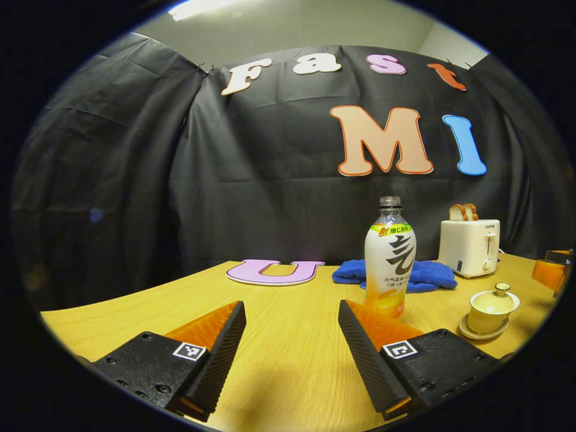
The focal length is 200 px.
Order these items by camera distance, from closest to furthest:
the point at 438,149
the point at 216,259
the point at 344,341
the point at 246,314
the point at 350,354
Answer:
the point at 350,354 → the point at 344,341 → the point at 246,314 → the point at 438,149 → the point at 216,259

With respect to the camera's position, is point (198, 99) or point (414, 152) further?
point (198, 99)

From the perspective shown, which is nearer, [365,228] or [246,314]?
[246,314]

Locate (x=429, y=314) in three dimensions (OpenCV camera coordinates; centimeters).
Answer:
(25.5, 20.3, 23.2)

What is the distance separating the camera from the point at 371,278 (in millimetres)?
217

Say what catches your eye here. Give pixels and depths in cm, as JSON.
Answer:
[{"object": "blue towel", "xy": [428, 274], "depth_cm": 36.3}]

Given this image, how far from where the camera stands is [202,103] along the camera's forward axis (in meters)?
0.856

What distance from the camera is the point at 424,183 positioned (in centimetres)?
59.6

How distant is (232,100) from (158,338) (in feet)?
3.694

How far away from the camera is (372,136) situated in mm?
624

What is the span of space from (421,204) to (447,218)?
141 millimetres

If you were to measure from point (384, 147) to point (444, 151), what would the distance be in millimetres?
281

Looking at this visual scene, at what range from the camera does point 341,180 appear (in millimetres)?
692

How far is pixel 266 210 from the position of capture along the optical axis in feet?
2.587

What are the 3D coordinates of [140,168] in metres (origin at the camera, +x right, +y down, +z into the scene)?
(-0.639, -0.232, 0.625)

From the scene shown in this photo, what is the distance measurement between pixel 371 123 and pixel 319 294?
2.297 feet

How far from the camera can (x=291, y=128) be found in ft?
2.415

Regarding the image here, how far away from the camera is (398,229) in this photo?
0.654 feet
